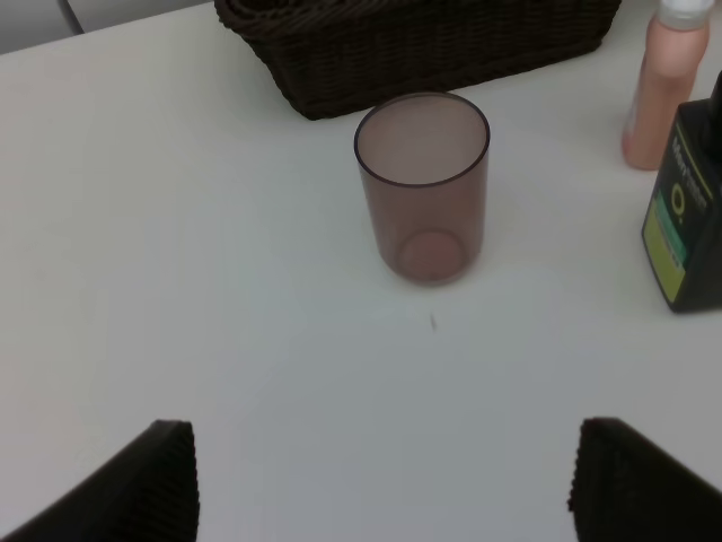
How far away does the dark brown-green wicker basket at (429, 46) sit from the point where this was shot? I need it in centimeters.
approximately 45cm

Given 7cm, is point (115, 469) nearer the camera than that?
no

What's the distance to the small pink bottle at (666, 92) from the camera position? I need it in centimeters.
approximately 38cm

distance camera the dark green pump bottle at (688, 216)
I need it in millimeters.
approximately 322mm

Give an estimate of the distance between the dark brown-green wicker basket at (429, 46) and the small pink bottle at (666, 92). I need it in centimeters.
approximately 15cm

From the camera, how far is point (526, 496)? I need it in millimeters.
approximately 326mm

